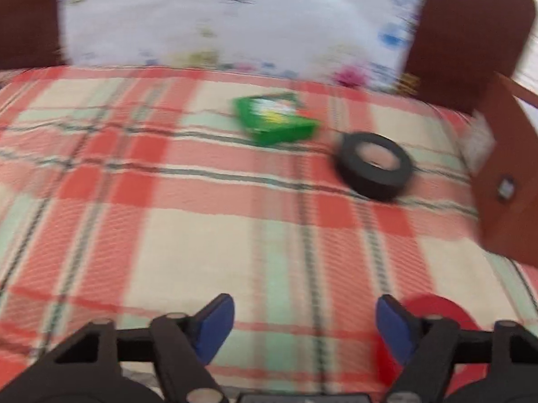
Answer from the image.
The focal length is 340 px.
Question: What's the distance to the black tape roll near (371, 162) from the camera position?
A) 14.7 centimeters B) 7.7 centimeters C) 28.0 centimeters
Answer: C

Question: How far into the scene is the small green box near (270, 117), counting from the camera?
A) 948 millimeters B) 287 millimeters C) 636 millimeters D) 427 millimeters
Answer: B

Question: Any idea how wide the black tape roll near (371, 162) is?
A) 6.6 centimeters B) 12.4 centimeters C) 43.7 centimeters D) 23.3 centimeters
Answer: A

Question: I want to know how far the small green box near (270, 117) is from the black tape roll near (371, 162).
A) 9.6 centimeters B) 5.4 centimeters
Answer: A

